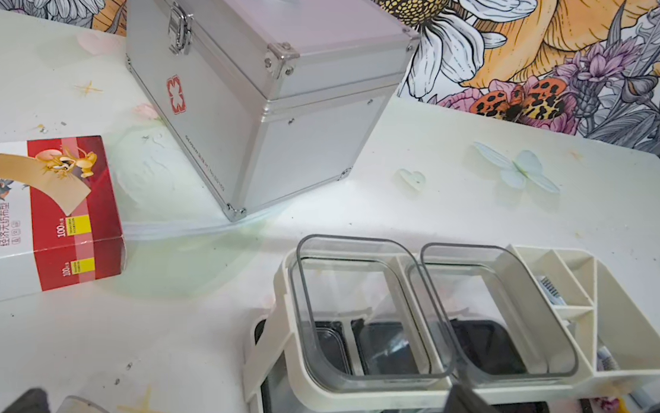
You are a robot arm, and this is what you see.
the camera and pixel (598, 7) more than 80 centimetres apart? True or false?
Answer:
False.
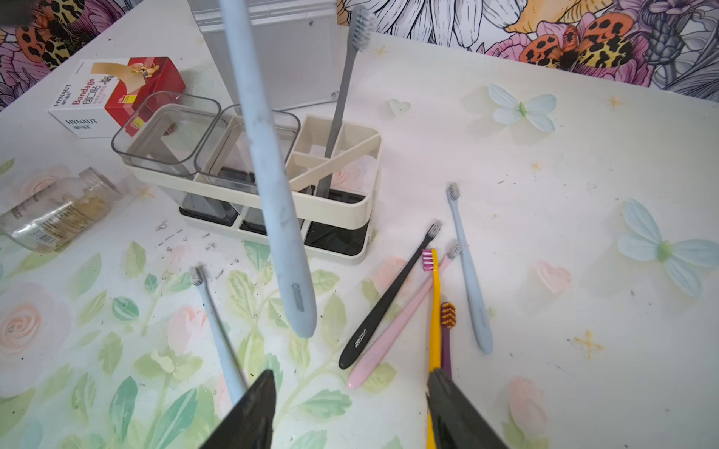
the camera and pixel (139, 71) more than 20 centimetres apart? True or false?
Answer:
True.
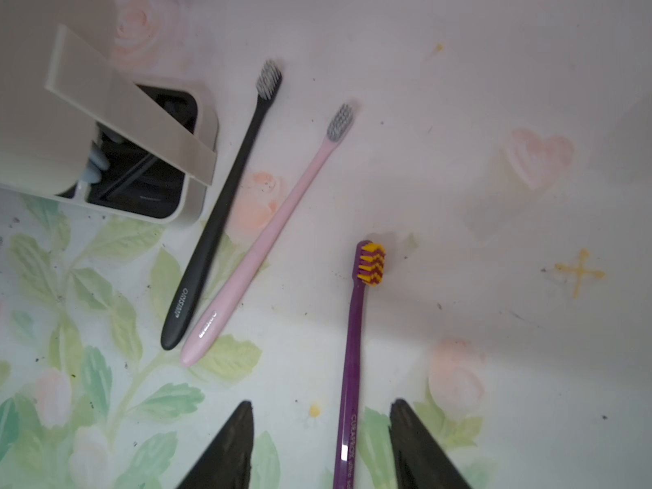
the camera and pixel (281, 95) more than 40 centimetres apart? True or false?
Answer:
False.
